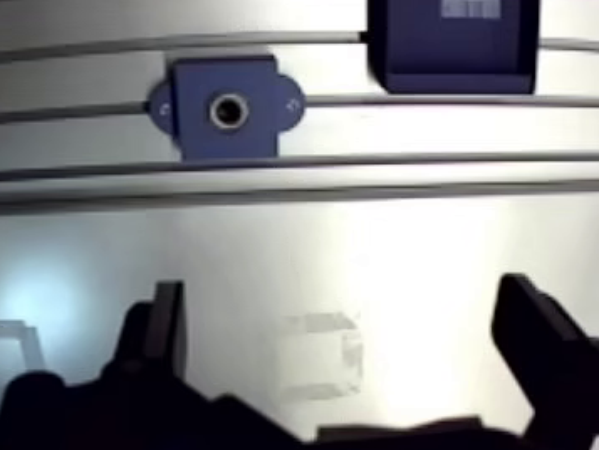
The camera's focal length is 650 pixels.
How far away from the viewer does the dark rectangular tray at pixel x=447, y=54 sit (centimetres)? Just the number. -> 49
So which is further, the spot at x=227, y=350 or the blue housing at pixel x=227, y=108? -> spot at x=227, y=350
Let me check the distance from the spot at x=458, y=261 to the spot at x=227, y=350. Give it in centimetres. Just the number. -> 22
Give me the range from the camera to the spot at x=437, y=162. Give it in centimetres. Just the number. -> 54
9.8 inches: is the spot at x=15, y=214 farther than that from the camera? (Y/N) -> Y.
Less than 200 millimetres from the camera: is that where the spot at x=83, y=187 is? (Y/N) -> N.
